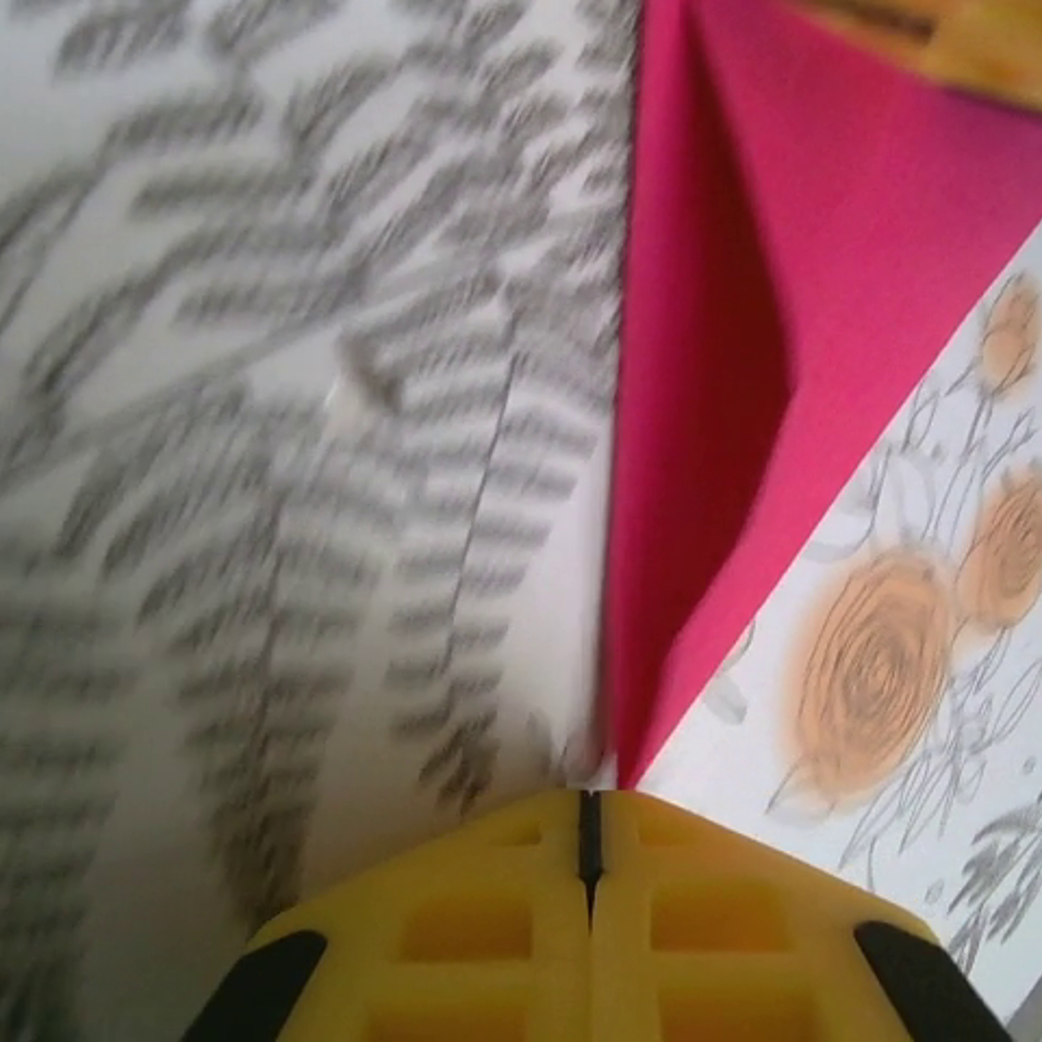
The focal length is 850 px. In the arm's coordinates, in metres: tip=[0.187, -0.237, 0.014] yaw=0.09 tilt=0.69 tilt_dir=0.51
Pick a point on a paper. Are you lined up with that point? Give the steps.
Paper: pixel (784, 326)
Going straight down, the gripper lands at: (571, 818)
Gap right in the picture ≈ 0.030 m
Gap up in the picture ≈ 0.055 m
Picture right, in the arm's axes = (cos(yaw), sin(yaw)) = (cos(0.09), sin(0.09)) = (0.996, 0.090)
Picture up, in the arm's axes = (-sin(yaw), cos(yaw)) = (-0.090, 0.996)
Move = gap right * picture right + gap up * picture up = 0.030 * (0.996, 0.090) + 0.055 * (-0.090, 0.996) = (0.025, 0.057) m
Goal = tip + move = (0.187, -0.237) + (0.025, 0.057) = (0.212, -0.180) m
Distance to move = sqrt(0.025^2 + 0.057^2) = 0.062 m
Lined up (within 0.02 m)? 0.062 >= 0.02, so no
